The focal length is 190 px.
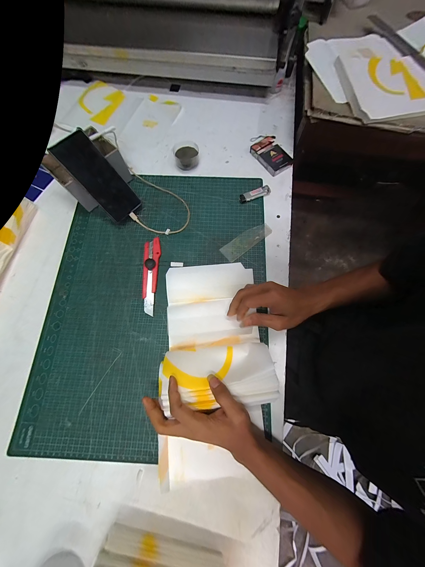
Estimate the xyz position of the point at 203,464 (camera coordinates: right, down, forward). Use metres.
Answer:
(-0.015, 0.300, 0.319)

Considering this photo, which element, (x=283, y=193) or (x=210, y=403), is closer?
(x=210, y=403)

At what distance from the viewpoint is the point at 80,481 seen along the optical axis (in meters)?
0.314

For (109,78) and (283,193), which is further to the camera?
(109,78)

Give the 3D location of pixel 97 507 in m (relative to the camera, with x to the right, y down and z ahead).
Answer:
(-0.181, 0.352, 0.303)

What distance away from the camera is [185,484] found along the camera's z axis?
30.2 centimetres

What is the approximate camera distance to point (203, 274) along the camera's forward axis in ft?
1.260

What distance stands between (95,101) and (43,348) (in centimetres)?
68.3

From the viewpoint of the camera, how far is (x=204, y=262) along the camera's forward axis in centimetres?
41.6

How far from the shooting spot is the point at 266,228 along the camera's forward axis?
439 mm

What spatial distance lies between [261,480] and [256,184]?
0.572 m

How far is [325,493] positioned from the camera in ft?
0.946

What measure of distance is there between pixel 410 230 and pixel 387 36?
102.2cm

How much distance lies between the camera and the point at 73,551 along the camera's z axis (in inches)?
11.44

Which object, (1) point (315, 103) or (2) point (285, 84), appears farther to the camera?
(2) point (285, 84)

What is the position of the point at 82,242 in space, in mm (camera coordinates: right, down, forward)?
(-296, -93, 436)

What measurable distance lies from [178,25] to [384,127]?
2.176 feet

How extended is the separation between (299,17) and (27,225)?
2.597 ft

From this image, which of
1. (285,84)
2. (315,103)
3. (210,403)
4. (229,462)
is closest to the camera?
(210,403)

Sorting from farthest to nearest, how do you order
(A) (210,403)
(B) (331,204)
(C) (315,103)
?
(B) (331,204) > (C) (315,103) > (A) (210,403)

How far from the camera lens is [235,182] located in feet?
1.567

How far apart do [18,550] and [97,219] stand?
576 millimetres

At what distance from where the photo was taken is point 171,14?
1.862 ft
